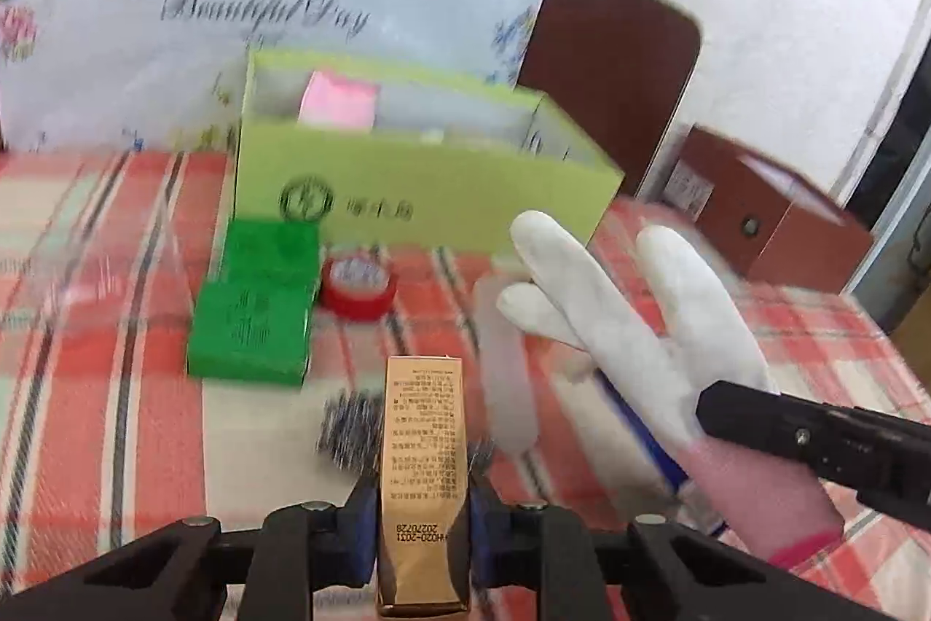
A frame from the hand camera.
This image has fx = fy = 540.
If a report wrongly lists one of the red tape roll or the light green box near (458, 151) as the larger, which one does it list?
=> the red tape roll
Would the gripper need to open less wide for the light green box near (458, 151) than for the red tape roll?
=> no
